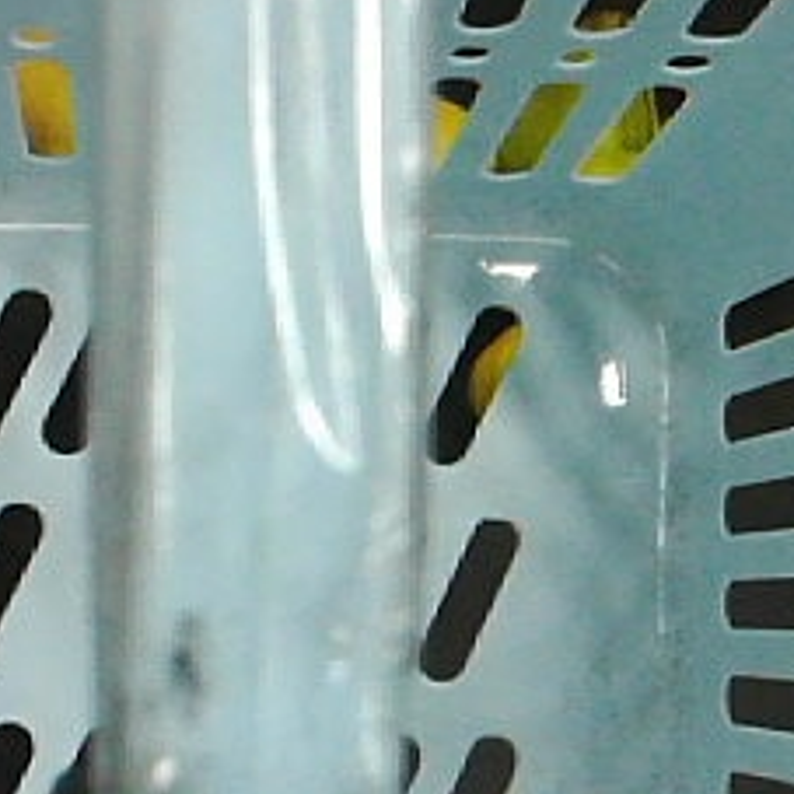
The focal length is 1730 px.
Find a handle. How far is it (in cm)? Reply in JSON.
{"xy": [243, 204], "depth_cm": 7.9}
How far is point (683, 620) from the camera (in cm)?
32.0
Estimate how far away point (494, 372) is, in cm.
33.4
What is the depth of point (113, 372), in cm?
8.1
